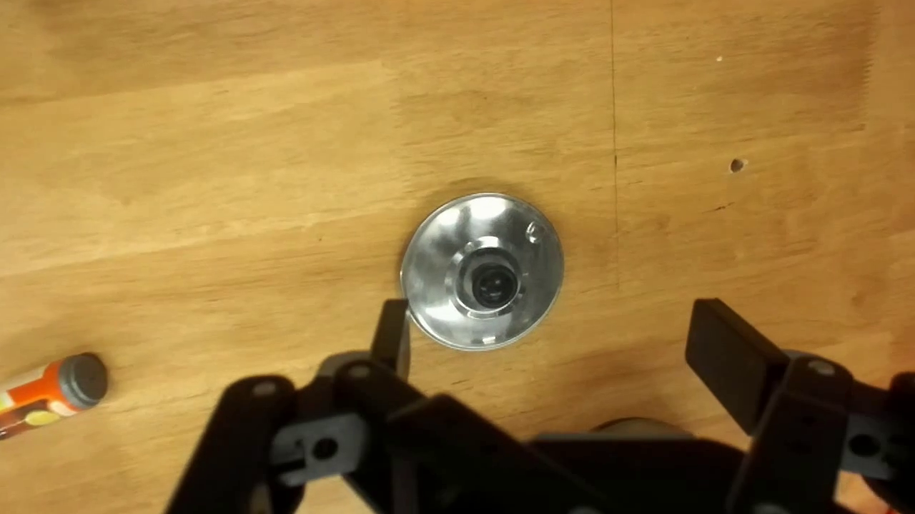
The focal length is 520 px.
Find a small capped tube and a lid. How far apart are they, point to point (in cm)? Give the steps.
Small capped tube: at (50, 395), depth ~ 26.3 cm
Lid: at (482, 271), depth ~ 30.1 cm
Offset across the image ~ 22.6 cm
Depth offset = 30.1 - 26.3 = 3.8 cm
Straight-line distance = sqrt(offset across the image**2 + depth offset**2) = sqrt(22.6**2 + 3.8**2) = 22.9 cm
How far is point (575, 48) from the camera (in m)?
0.286
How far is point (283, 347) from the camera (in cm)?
30.6
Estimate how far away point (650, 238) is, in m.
0.326
